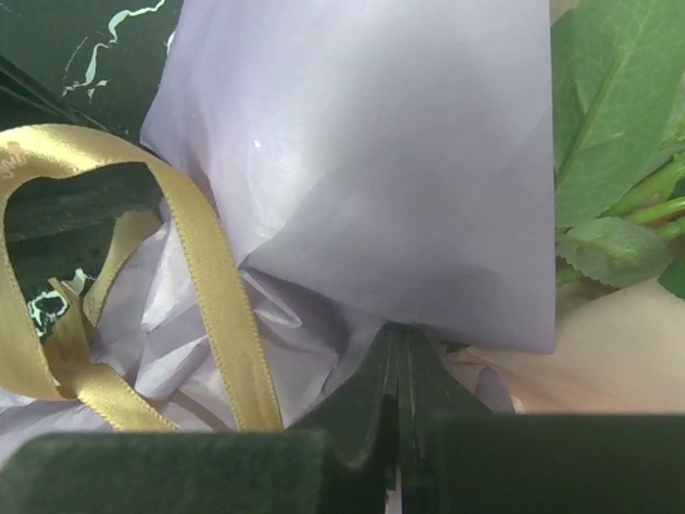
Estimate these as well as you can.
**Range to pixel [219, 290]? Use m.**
Pixel [219, 290] sits about 0.108 m away.

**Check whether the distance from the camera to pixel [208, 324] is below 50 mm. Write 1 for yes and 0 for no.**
0

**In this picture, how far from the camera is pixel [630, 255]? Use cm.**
Pixel [630, 255] sits about 11.6 cm away.

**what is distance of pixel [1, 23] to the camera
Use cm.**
It's about 20.9 cm away.

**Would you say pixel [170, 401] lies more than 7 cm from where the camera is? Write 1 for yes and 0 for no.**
1

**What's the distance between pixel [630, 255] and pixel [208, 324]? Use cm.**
That's roughly 9.2 cm.

